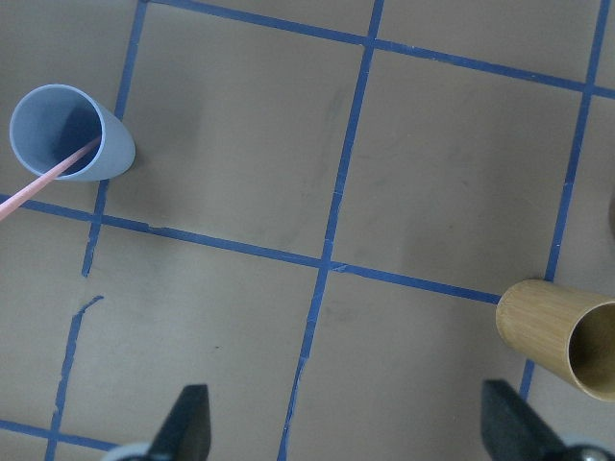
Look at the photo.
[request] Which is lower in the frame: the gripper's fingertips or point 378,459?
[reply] Point 378,459.
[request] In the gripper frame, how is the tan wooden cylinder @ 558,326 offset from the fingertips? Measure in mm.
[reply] Right 192 mm, down 43 mm, forward 203 mm.
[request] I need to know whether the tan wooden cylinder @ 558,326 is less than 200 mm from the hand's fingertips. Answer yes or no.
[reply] No.
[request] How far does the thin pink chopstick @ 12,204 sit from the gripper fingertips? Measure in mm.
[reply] 277 mm.
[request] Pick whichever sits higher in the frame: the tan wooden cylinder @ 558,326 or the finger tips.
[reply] The tan wooden cylinder @ 558,326.
